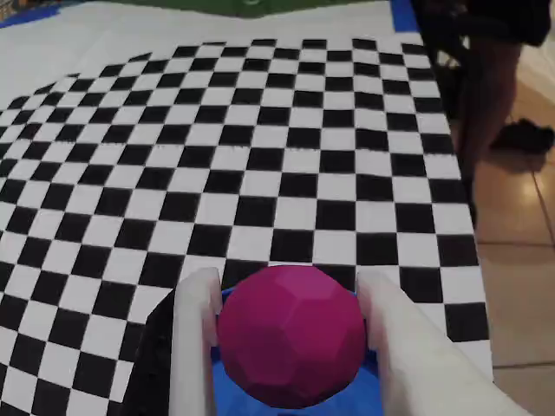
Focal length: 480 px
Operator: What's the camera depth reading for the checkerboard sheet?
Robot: 9.9 in.
